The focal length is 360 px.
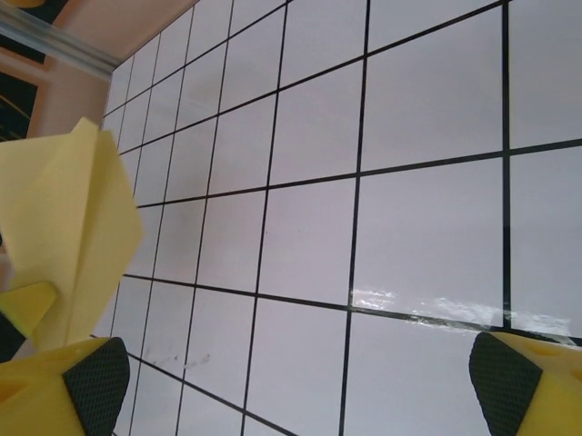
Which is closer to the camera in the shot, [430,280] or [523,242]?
[523,242]

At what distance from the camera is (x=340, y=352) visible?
0.840 ft

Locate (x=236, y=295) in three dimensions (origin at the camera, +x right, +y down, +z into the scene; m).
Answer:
(-0.051, 0.071, 0.343)

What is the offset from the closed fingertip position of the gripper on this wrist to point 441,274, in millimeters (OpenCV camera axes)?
(90, -2, 125)

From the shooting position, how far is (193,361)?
372mm

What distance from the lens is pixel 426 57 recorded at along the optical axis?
0.25 meters

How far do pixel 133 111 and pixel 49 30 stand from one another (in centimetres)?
25.6

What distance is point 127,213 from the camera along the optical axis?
0.30m

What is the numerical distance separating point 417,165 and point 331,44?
0.15 m

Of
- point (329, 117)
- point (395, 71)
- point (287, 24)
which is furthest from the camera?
point (287, 24)

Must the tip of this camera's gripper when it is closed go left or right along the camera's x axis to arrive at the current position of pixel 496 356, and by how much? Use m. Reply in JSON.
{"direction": "right", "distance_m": 0.045}

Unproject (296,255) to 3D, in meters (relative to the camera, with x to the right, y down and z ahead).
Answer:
(0.005, 0.028, 0.301)

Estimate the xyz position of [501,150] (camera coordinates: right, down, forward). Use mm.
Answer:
(123, -42, 208)

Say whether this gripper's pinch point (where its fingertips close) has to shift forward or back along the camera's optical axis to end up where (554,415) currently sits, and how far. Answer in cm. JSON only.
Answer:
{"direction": "back", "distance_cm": 2.8}

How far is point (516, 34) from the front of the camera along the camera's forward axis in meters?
0.21

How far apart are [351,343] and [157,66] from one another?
1.742 feet

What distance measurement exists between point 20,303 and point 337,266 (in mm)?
221

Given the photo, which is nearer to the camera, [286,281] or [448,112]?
[448,112]

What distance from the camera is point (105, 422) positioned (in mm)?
84

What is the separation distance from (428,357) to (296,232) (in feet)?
0.46

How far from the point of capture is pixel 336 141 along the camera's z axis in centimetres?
29.3

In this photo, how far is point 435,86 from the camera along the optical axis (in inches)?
9.57

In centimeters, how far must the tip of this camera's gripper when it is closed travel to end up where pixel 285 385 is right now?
21.4

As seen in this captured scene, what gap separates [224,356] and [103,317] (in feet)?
0.99

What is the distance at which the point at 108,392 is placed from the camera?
0.09m

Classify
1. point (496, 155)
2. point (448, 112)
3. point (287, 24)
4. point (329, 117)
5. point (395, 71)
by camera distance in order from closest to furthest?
point (496, 155) < point (448, 112) < point (395, 71) < point (329, 117) < point (287, 24)

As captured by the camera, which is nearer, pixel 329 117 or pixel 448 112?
pixel 448 112
